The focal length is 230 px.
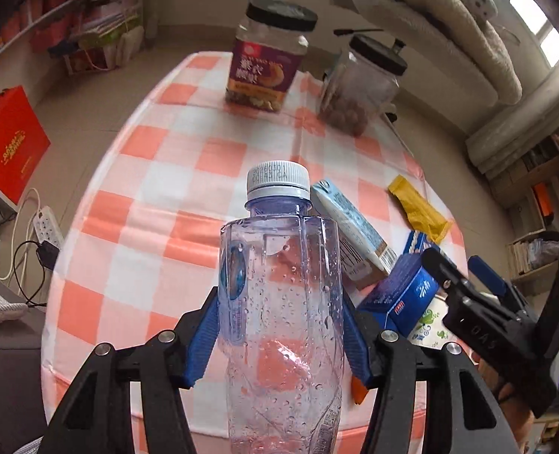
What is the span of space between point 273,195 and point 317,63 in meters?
1.231

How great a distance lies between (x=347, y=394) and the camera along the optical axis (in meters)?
0.199

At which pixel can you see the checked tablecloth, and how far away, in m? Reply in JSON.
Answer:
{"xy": [163, 197], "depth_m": 0.235}

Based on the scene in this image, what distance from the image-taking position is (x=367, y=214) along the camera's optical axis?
0.301 metres

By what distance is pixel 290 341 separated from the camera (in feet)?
0.259

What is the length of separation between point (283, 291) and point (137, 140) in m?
0.292

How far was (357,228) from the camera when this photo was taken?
0.708ft

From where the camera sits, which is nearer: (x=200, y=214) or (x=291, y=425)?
(x=291, y=425)

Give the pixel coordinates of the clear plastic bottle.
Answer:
(281,305)

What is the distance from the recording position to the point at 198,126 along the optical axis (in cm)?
28.4

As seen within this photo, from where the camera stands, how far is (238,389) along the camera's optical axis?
0.077 meters

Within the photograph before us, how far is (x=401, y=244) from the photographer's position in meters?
0.299

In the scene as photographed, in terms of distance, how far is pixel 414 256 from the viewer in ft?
0.807

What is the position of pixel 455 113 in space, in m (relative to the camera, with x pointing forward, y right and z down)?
(1.006, 1.108, -0.730)

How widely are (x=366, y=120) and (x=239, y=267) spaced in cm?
35.8

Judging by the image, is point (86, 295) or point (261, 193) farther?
point (86, 295)

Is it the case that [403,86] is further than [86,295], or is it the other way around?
[403,86]

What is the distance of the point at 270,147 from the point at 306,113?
0.355 ft

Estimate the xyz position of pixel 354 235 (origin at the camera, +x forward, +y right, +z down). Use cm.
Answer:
(21.5, 7.2, 0.8)
